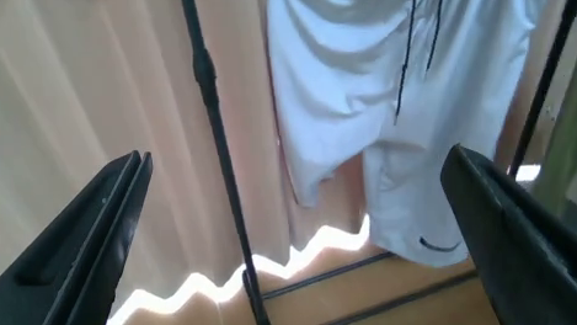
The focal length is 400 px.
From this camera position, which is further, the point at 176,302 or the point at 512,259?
the point at 176,302

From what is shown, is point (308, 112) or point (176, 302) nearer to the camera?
point (308, 112)

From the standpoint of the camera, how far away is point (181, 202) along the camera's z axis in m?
1.078

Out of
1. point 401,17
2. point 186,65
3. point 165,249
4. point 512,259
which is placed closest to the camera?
point 512,259

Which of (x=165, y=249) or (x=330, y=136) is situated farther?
(x=165, y=249)

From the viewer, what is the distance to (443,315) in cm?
114.5

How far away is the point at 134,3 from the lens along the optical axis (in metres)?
0.715

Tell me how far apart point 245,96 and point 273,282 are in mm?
629

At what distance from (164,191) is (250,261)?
29.5 cm

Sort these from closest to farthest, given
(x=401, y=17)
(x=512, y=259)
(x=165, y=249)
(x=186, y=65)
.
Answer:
(x=512, y=259) → (x=401, y=17) → (x=186, y=65) → (x=165, y=249)

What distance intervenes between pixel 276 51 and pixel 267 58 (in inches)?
1.39

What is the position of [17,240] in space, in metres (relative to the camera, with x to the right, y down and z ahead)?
(-0.643, 0.185, 0.914)

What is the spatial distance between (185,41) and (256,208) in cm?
51.8

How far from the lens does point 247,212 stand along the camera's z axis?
116.7cm

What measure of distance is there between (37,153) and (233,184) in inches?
17.18

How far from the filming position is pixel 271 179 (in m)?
1.060

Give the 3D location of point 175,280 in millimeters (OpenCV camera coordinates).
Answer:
(-357, 366, 1234)

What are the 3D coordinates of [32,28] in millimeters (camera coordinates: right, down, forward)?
(-433, -226, 665)

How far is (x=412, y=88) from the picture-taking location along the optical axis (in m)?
0.710

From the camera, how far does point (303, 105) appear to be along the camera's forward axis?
85.9 centimetres

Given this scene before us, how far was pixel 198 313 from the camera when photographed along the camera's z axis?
1.221 meters

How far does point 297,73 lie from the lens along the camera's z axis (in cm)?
82.6

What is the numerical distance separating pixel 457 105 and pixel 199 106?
20.47 inches
